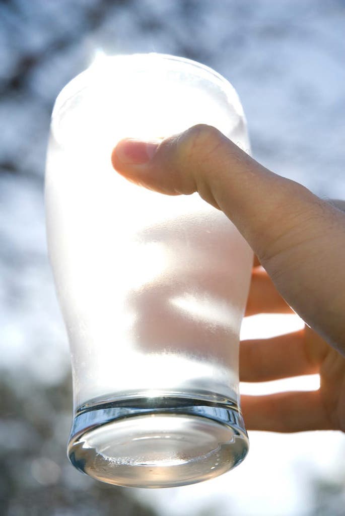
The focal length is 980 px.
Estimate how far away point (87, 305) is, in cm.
33.5
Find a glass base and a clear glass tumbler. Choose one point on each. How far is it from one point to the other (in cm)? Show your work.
Glass base: at (157, 441), depth ≈ 32.5 cm
Clear glass tumbler: at (147, 280), depth ≈ 32.6 cm
Difference in the image plane ≈ 5.3 cm
Depth difference = 32.6 - 32.5 = 0.1 cm
Distance = √(difference in the image plane² + depth difference²) = √(5.3² + 0.1²) = 5.3 cm
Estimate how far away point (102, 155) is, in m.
0.331
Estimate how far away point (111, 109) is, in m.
0.333
